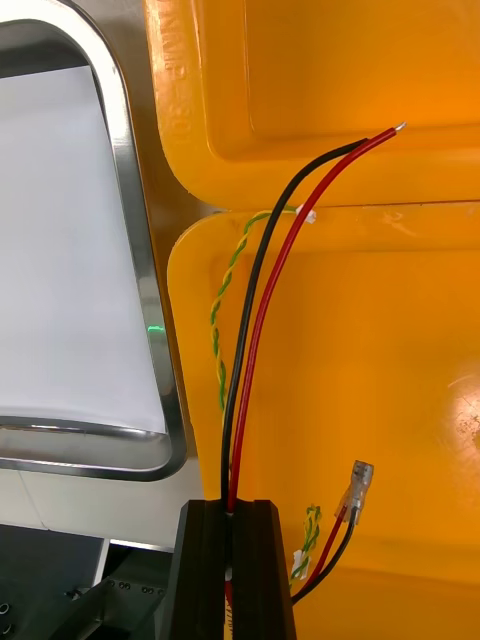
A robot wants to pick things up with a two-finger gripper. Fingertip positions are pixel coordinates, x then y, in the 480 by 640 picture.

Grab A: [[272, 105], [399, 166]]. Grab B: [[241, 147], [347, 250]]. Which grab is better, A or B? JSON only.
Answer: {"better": "B", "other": "slips"}

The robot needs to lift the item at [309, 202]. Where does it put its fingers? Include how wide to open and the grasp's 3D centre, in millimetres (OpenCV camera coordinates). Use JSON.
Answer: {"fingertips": [[266, 158], [338, 226]], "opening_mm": 31, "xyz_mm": [22, -39, 123]}

